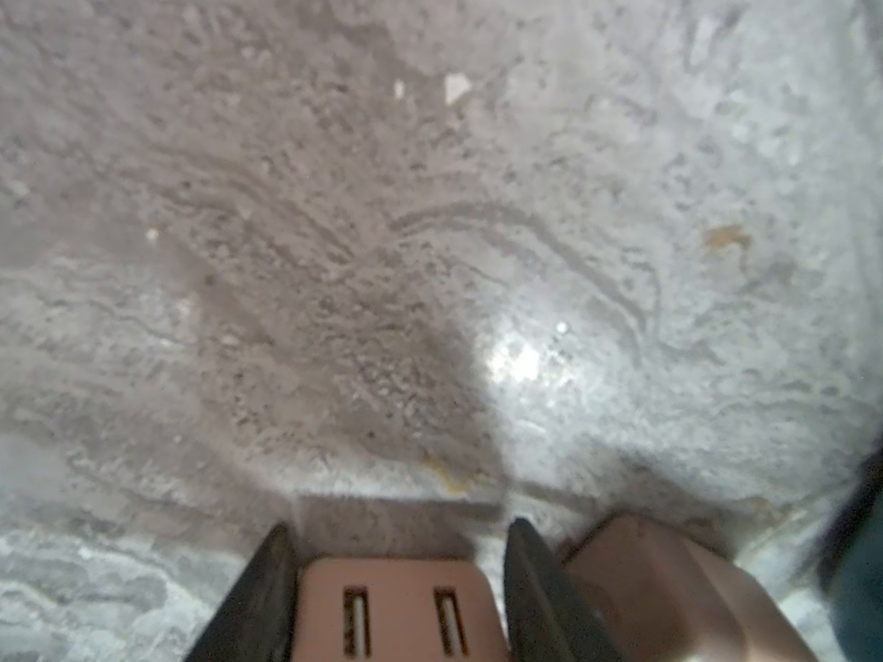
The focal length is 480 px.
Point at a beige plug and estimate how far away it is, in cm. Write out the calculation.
Pixel: (395, 624)
Endpoints: (295, 623), (499, 623)
Apparent span = 499 - 295 = 204 px
Physical span ~ 3.5 cm
Depth = focal length * physical span / apparent span = 480 * 3.5 / 204 = 8.2 cm
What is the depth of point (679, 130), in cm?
6.9
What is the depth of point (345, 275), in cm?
7.2
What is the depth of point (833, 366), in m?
0.092
